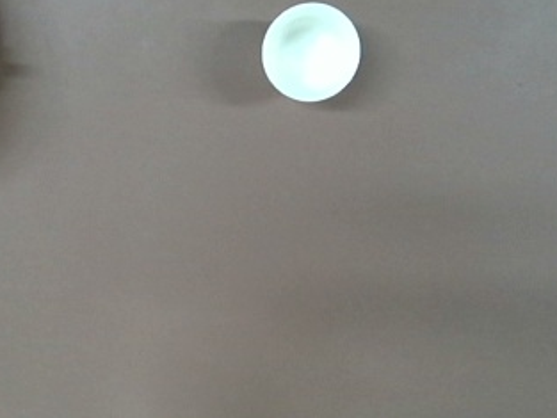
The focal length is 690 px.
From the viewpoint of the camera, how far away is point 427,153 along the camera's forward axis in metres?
0.659

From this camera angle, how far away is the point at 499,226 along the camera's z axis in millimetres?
676

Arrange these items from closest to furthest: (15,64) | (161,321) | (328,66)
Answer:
(328,66), (15,64), (161,321)

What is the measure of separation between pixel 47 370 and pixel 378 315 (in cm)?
33.5

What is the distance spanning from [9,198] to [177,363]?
0.762 feet

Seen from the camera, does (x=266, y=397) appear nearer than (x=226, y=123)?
No

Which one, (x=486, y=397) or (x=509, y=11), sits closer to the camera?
(x=509, y=11)

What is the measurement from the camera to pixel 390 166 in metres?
0.659

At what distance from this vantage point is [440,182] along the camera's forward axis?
66.5 cm

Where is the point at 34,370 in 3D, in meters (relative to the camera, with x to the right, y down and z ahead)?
(-0.248, 0.165, 0.676)

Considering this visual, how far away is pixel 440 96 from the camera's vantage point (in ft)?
2.132

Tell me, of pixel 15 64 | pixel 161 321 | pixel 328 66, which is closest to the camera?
pixel 328 66

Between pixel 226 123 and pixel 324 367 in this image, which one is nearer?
pixel 226 123

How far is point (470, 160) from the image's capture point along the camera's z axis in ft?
2.174

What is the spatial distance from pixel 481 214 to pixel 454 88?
121 mm

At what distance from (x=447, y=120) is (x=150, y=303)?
0.329 m

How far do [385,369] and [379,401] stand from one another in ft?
0.112

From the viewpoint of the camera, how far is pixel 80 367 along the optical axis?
678 mm

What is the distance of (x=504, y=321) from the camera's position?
0.695 m

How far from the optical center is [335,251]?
0.671 meters

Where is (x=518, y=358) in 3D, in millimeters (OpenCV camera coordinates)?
(230, 145, 703)

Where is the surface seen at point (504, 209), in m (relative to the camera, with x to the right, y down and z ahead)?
(0.207, 0.000, 0.673)

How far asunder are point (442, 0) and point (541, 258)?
10.16 inches
